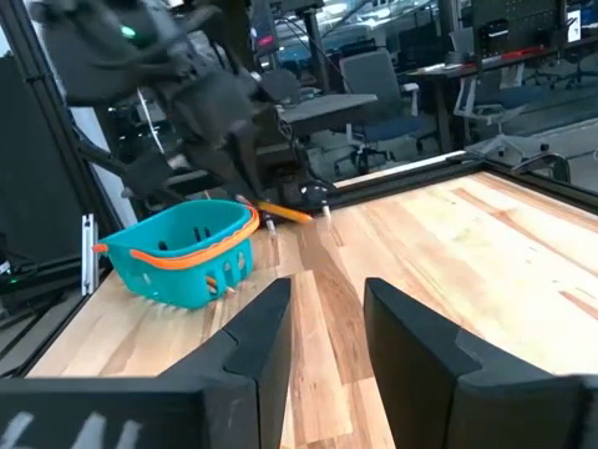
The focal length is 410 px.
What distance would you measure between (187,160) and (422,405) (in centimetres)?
31.2

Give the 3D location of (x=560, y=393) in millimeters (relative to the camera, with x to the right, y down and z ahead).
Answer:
(26, 17, 41)

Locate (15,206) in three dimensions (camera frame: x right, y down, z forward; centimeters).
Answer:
(-180.7, -11.5, 251.7)

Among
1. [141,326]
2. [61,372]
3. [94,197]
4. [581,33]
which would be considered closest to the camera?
[61,372]

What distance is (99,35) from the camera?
0.865ft

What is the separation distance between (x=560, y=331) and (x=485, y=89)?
11.618ft

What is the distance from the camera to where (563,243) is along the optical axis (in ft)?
1.509

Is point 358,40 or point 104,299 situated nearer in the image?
point 104,299

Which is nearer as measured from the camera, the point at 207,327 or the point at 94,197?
the point at 207,327

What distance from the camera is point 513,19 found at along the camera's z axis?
7.562ft

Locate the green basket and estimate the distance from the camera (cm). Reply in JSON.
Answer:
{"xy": [181, 255], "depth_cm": 46.3}

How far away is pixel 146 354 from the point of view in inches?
17.83

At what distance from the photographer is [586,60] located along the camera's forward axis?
11.506ft

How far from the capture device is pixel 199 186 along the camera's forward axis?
114.1 centimetres

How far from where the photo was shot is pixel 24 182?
8.285ft

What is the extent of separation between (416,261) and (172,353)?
1.016ft

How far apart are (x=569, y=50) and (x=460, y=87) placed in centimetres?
84.3

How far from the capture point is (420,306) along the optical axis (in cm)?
8.7
